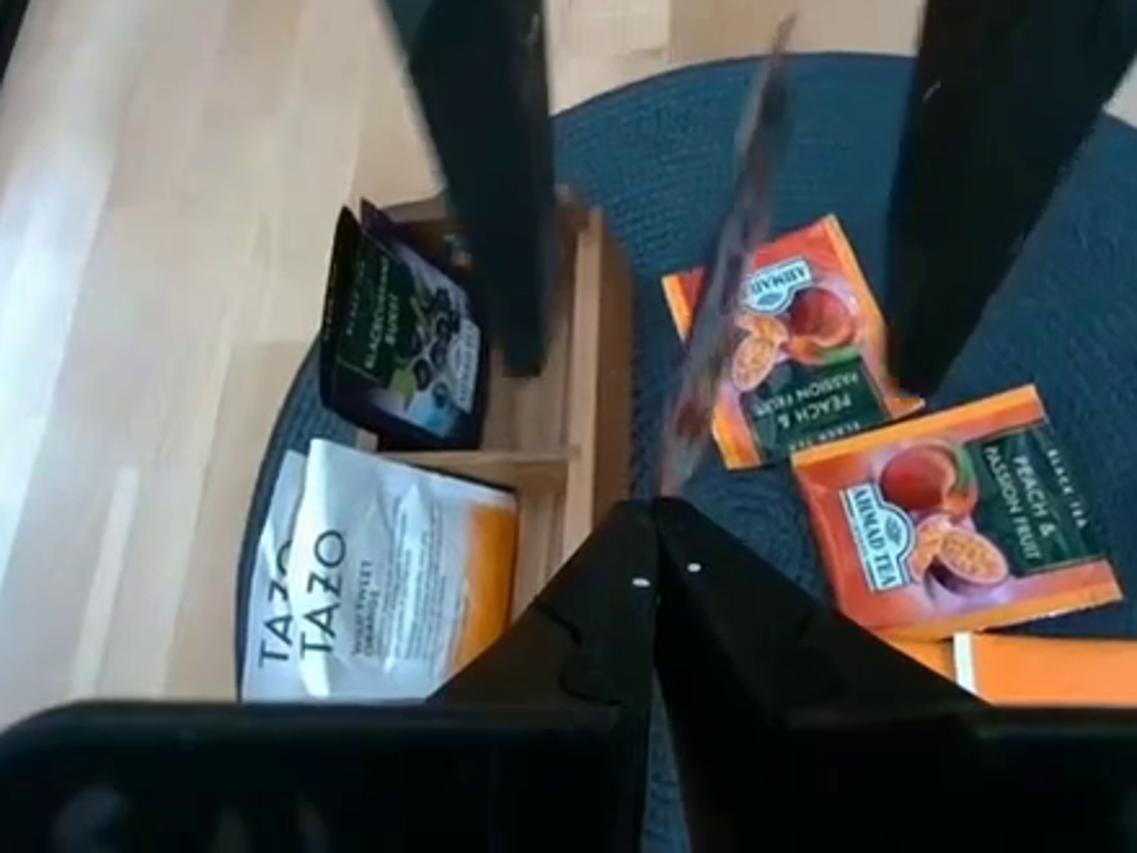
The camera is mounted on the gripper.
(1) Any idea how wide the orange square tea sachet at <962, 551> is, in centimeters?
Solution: Roughly 7.5cm.
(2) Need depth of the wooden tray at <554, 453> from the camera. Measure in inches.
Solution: Close to 9.7in.
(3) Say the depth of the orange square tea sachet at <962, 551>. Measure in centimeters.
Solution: Approximately 24.4cm.
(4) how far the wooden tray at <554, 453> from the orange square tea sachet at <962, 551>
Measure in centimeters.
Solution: roughly 12.3cm
